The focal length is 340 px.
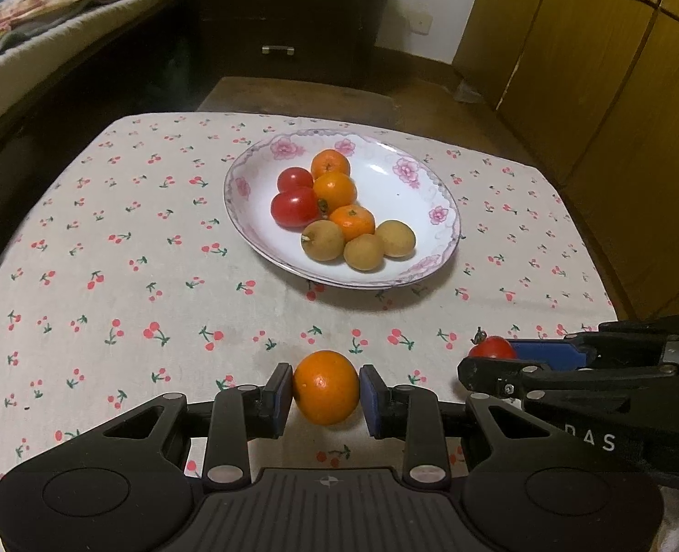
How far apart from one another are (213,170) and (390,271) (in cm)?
19.3

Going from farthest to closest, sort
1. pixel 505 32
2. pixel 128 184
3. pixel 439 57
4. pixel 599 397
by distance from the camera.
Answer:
pixel 439 57 → pixel 505 32 → pixel 128 184 → pixel 599 397

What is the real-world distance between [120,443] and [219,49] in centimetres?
107.1

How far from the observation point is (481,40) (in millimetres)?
1004

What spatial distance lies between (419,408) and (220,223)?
222 millimetres

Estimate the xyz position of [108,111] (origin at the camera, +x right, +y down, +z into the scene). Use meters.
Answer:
(-0.396, -0.293, 0.445)

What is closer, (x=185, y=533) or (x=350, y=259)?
(x=185, y=533)

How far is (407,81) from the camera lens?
1.27m

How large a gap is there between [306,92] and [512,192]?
32.4 cm

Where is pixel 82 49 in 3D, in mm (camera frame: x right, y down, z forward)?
(-368, -340, 309)

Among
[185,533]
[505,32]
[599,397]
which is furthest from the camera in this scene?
[505,32]

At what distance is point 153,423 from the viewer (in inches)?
3.21

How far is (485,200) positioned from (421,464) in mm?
344

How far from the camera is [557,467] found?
0.176ft

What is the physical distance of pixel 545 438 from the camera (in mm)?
64

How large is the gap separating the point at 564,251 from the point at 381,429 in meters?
0.34

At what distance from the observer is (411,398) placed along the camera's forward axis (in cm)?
9.9

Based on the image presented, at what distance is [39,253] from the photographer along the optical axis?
20.4cm

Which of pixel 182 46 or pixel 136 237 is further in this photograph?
pixel 182 46

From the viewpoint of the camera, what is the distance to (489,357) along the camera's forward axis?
0.529 feet

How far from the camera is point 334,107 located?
0.45m

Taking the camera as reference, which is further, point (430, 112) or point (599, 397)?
point (430, 112)

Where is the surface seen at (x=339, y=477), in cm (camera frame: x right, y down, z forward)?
(0.0, 3.9, 5.9)
